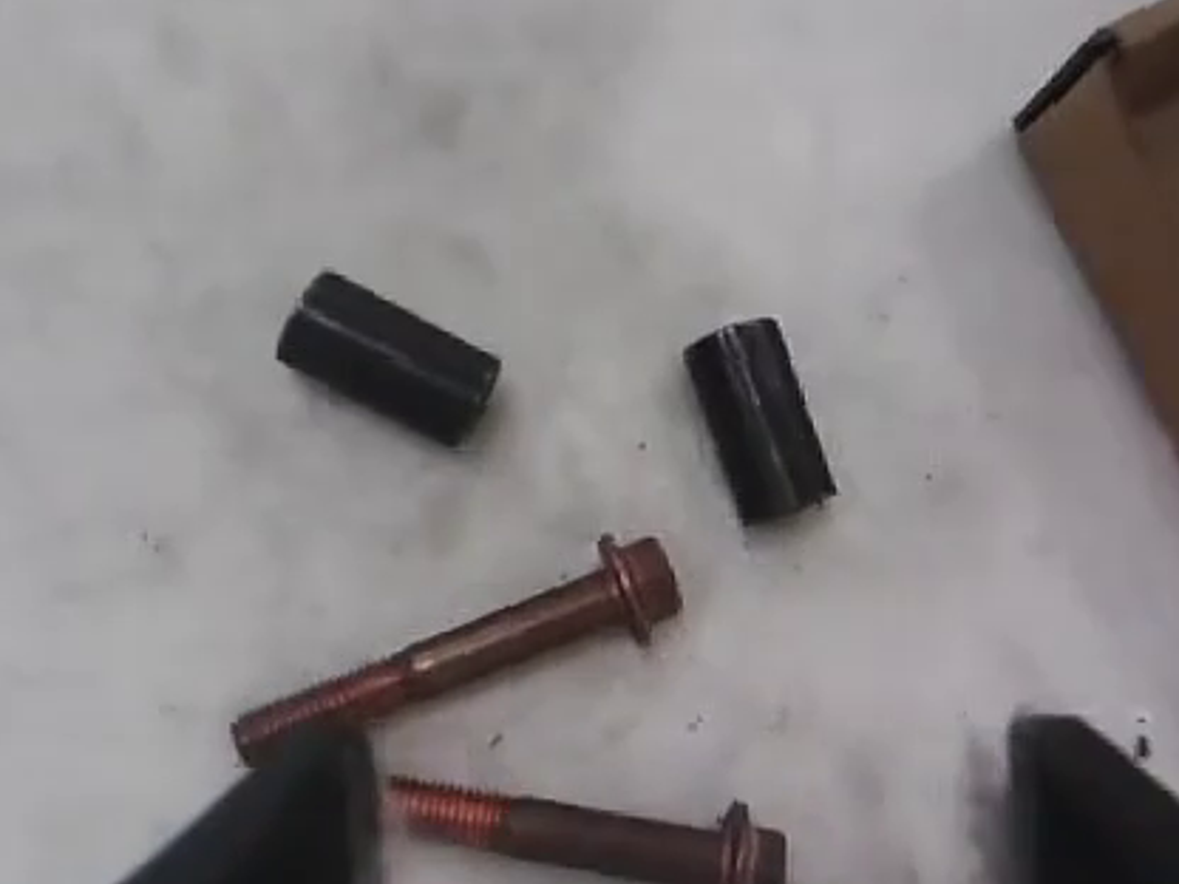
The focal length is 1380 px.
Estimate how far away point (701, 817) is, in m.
0.239
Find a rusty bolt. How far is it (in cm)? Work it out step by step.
Position in the image: (630, 593)
Opposite edges: (304, 689), (672, 574)
Apparent size = √((672 − 304)² + (689 − 574)²) = 386 px
Real size ≈ 6.3 cm
Distance = focal length × real size / apparent size = 1380 × 6.3 / 386 = 22.5 cm
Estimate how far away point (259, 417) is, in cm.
23.8
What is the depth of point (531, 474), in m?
0.245
